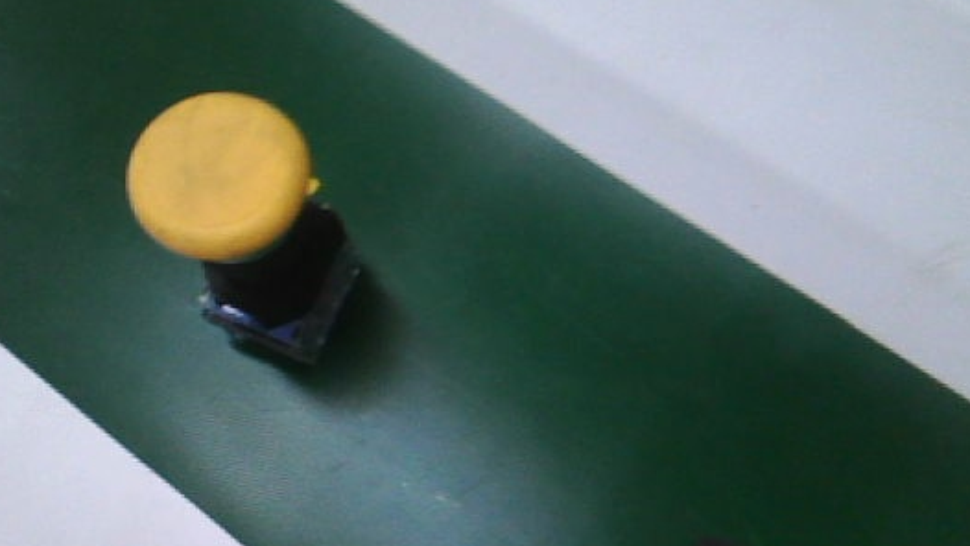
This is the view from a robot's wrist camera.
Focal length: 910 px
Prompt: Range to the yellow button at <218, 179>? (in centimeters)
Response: 18.4 centimeters

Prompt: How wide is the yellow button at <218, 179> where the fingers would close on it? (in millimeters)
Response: 37 millimeters

